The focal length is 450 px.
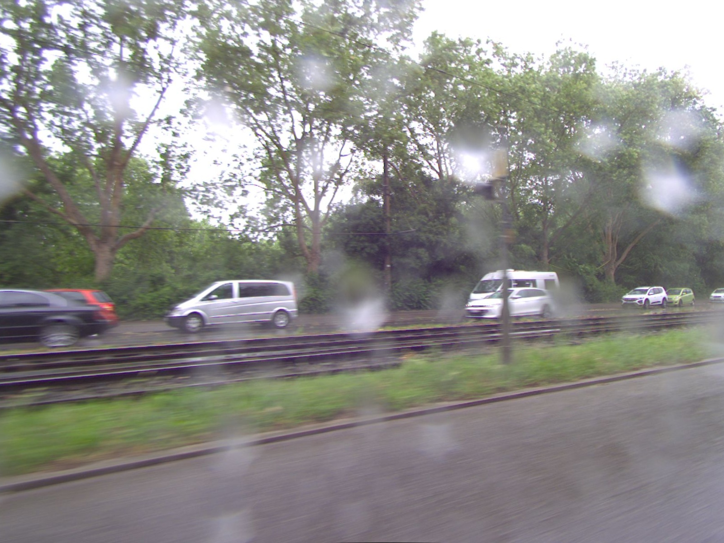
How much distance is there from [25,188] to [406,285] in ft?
63.0

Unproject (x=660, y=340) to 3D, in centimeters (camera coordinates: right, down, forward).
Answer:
(579, 127, 829)

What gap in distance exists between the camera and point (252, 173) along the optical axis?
1101 inches

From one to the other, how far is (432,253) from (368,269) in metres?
4.34

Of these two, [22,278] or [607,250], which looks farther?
[607,250]

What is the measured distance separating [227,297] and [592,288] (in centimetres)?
3320

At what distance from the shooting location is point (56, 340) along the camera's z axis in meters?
9.99

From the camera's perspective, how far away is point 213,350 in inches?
347

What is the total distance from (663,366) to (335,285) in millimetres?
20301

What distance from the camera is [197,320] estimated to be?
16363mm

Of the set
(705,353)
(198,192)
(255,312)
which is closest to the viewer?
(705,353)

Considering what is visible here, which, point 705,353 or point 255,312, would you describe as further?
point 255,312

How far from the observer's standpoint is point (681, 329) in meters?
9.29

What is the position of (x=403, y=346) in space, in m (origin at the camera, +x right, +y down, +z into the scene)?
(0.86, 1.48, 9.10)

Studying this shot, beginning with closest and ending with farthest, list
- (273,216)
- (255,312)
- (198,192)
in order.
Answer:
(255,312) → (198,192) → (273,216)

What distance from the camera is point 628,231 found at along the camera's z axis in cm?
4463

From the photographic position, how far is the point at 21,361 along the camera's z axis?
7.37 metres

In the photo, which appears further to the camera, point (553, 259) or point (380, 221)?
point (553, 259)

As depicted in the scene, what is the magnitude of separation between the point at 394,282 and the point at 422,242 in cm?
416

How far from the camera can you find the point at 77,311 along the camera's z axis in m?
11.5

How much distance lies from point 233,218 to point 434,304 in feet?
50.1

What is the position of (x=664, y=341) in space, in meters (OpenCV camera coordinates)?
(5.78, 1.29, 8.16)

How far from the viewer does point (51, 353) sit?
29.1 feet
